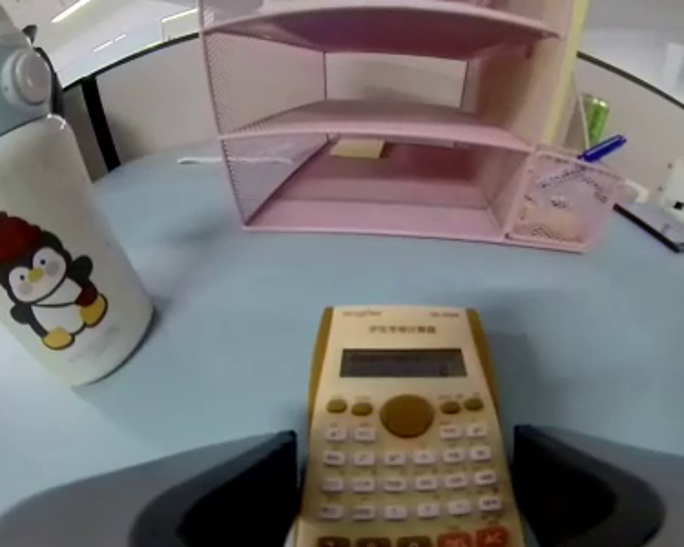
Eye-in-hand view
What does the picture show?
A gripper is at a calculator on a light blue table, with a pink mesh desk organizer behind it and a white penguin bottle to the left.
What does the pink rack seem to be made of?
It seems to be made of metal mesh.
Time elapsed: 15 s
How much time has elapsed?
15 seconds have elapsed.
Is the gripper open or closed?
The gripper is partly open, with its fingers on either side of the calculator.
Does the gap between the lens and the calculator @ (x=404, y=476) exceed 0.025 m? Format: JSON
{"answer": true}
